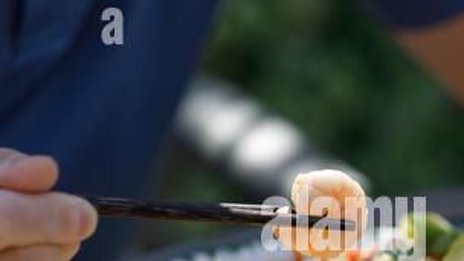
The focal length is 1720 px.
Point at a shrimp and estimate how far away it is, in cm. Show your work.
Location: (325, 205)
Edges: (310, 255), (341, 171)
Apparent size = sqrt((341 - 310)**2 + (255 - 171)**2) = 90 px
Actual size ~ 3.9 cm
Distance from the camera = focal length * actual size / apparent size = 1720 * 3.9 / 90 = 74.5 cm
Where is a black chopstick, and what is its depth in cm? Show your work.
Location: (214, 214)
Edges: (80, 196), (354, 223)
Apparent size = sqrt((354 - 80)**2 + (223 - 196)**2) = 275 px
Actual size ~ 11.6 cm
Distance from the camera = focal length * actual size / apparent size = 1720 * 11.6 / 275 = 72.6 cm
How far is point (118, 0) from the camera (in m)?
1.032
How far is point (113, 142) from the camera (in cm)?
107.7
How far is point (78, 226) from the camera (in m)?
0.694
